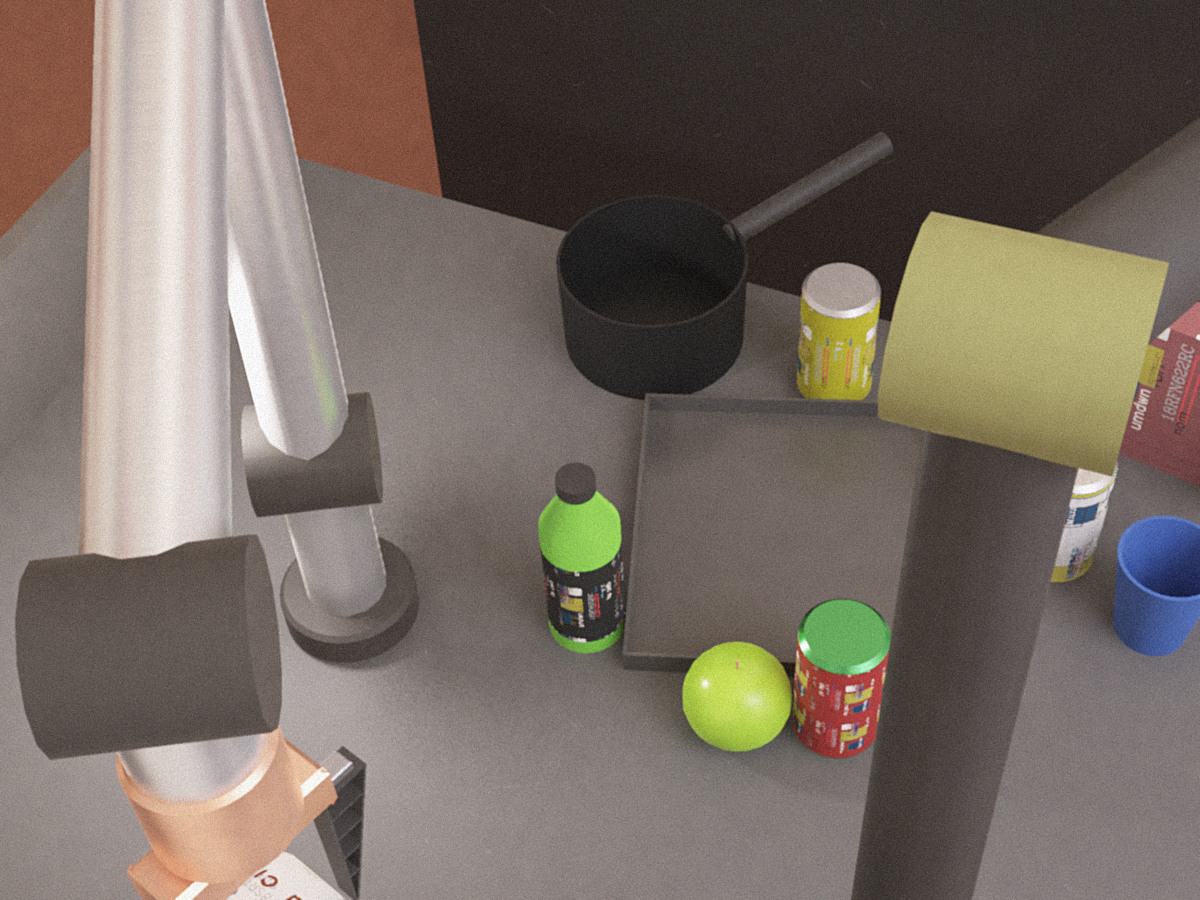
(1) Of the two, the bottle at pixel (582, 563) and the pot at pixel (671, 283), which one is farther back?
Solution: The pot, it's more distant.
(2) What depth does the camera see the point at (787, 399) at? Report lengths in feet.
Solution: Depth: 5.1 feet.
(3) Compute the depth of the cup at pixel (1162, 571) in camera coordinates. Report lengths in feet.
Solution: 4.6 feet or so.
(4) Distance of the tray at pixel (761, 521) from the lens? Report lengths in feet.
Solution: It's 4.9 feet away.
